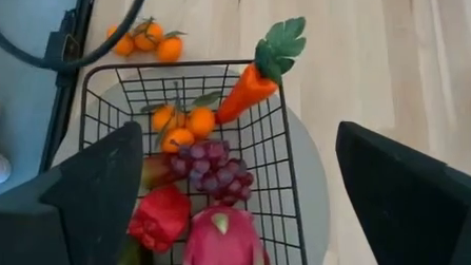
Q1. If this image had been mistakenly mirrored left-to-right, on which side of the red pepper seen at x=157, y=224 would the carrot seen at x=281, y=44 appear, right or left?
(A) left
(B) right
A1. A

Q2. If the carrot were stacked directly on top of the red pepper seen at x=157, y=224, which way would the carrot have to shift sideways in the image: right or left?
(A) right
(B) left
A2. B

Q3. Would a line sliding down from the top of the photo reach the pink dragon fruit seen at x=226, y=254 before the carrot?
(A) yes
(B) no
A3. B

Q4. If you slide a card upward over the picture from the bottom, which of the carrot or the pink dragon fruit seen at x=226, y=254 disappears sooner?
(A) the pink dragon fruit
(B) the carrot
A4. A

